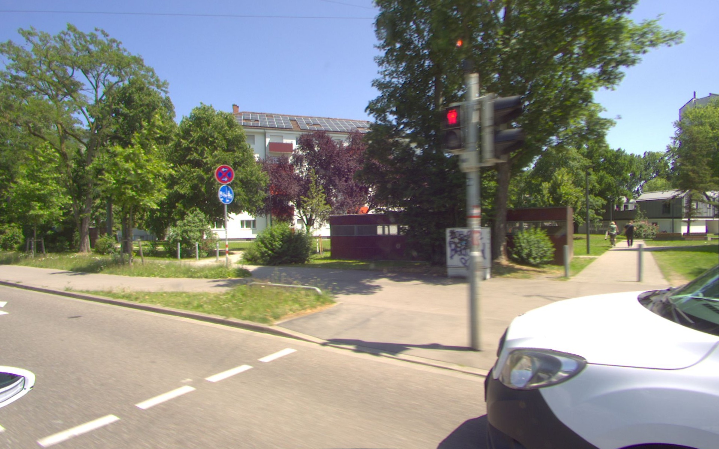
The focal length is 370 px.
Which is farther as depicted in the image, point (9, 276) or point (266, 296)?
point (9, 276)

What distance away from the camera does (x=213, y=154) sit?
24479mm

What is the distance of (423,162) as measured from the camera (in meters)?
11.5

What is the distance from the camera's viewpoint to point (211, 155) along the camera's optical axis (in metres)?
24.1

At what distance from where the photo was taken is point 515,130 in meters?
4.19

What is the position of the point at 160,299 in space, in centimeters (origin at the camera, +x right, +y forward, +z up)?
(-441, 815, -146)

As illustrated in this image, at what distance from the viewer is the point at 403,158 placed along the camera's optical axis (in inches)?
486

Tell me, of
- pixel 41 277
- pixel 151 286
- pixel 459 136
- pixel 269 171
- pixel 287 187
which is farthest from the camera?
pixel 269 171

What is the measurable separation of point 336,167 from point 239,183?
735 cm

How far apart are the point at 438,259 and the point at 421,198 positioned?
2224 mm

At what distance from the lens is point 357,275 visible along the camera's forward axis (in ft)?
37.0

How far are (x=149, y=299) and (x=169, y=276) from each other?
4.19 meters

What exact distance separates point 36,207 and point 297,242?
1416cm

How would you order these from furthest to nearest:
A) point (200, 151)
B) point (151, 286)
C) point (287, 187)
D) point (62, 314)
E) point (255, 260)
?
point (287, 187)
point (200, 151)
point (255, 260)
point (151, 286)
point (62, 314)

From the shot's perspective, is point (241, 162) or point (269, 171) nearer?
point (241, 162)

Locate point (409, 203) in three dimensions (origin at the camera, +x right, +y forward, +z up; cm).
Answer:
(169, 1247, 90)

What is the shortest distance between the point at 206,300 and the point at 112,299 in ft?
8.60

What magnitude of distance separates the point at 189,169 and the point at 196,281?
15.6 meters

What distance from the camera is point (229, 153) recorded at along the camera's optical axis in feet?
81.2

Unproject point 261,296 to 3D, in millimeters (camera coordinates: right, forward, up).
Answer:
(-1888, 7016, -1204)

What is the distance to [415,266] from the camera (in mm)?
14291

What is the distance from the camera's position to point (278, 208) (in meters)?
35.0

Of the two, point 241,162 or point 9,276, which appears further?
point 241,162
